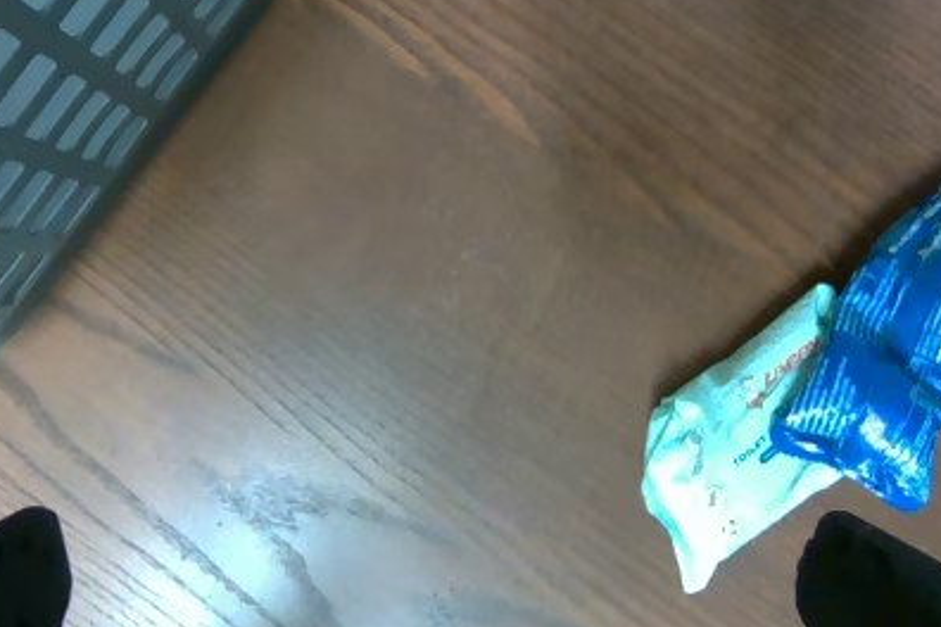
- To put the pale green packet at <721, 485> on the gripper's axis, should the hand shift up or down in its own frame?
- Down
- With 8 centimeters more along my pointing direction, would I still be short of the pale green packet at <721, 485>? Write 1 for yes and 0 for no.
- 1
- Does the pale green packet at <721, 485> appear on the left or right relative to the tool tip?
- Right
